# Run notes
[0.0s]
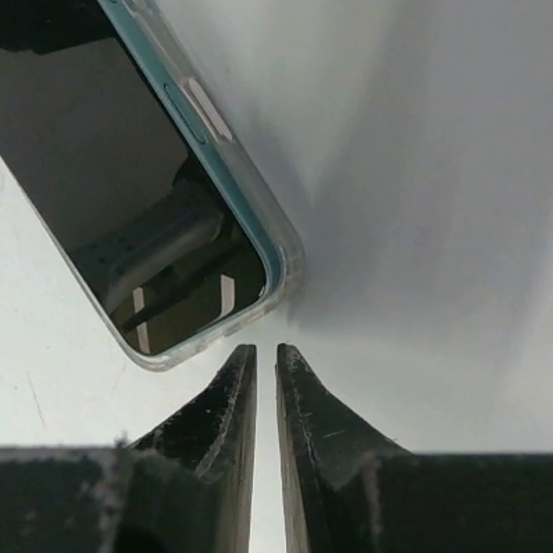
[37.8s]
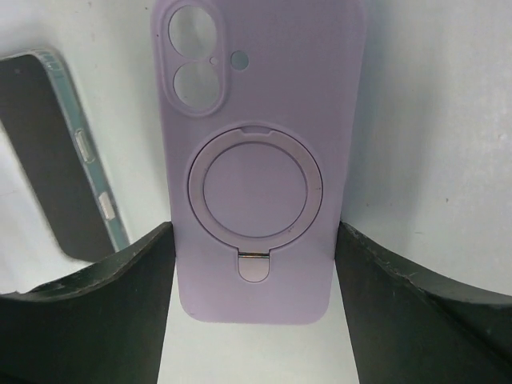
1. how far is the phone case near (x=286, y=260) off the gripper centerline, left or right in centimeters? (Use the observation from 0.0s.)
0.6 cm right
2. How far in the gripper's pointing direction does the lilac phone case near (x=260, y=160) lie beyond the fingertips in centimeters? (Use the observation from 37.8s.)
1.0 cm
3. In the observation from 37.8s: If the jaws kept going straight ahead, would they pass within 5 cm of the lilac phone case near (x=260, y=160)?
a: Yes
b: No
a
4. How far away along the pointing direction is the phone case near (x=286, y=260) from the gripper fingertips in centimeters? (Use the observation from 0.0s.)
1.7 cm
